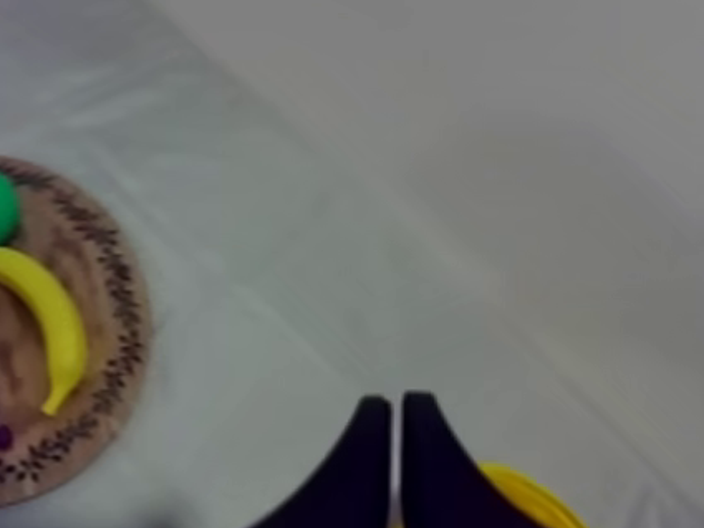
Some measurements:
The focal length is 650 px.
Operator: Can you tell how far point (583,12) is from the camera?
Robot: 49 centimeters.
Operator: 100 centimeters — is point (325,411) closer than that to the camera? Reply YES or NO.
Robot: YES.
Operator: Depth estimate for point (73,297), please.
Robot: 47 centimeters.
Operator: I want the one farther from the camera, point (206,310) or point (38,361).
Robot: Point (206,310).
